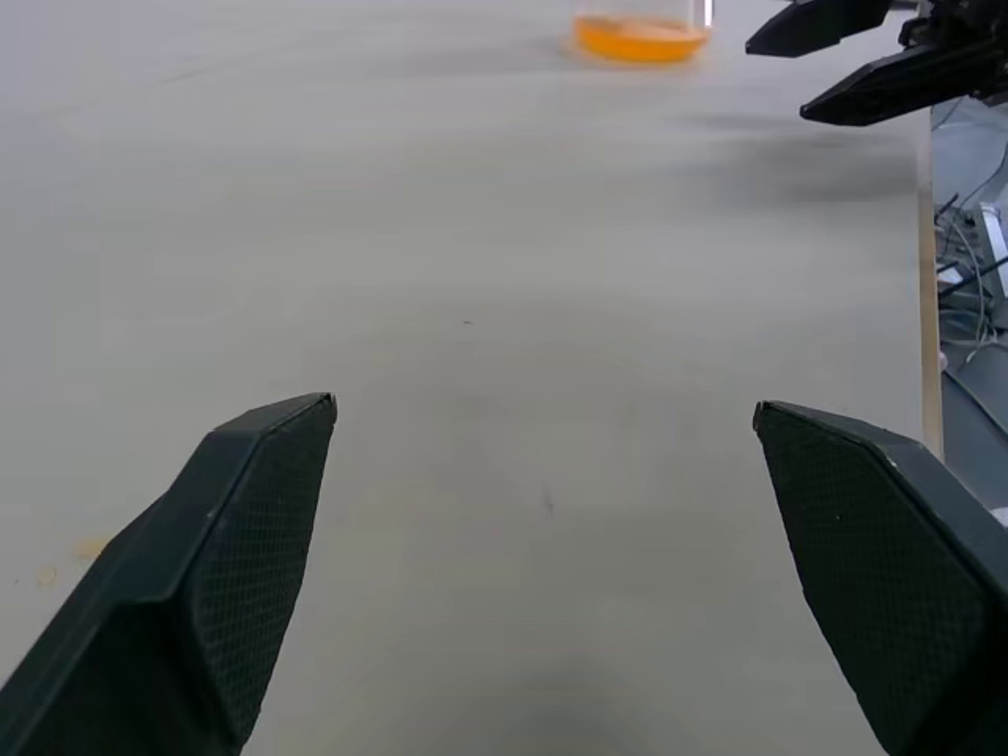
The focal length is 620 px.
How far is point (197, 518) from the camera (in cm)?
6.2
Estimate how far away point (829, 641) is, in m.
0.079
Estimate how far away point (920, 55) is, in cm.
24.6
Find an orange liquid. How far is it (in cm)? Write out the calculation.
Location: (621, 38)
Endpoints: (576, 33), (703, 45)
Size in pixels = √((703 − 576)² + (45 − 33)²) = 128 px
Real size ≈ 8.1 cm
Distance from the camera = focal length × real size ÷ size in pixels = 620 × 8.1 ÷ 128 = 39.2 cm
